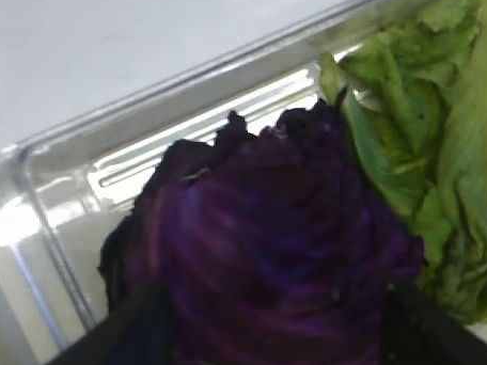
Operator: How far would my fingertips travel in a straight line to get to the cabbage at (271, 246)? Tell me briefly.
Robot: Distance from the claw tips to the cabbage at (271, 246) is estimated at 4.8 centimeters.
